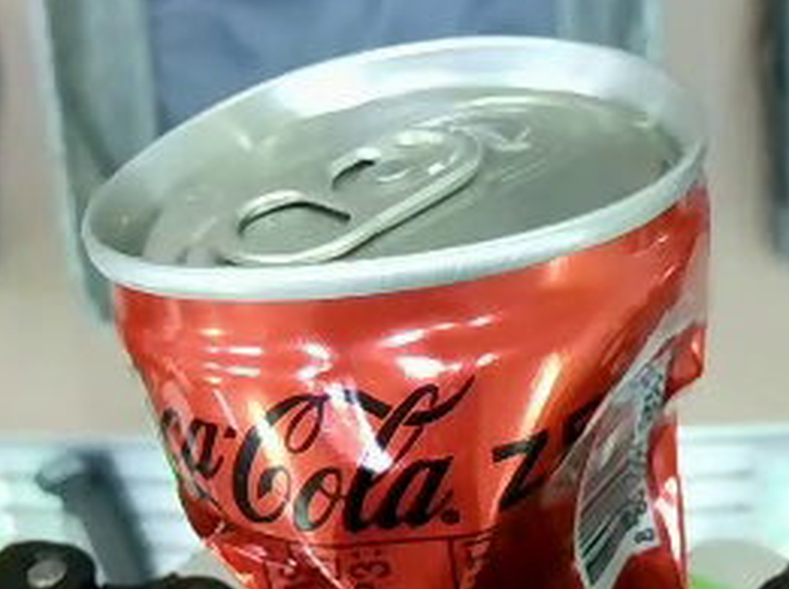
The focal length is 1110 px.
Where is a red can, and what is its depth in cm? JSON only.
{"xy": [421, 436], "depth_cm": 9.8}
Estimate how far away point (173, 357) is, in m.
0.104
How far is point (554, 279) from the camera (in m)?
0.098
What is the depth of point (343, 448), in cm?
9.9
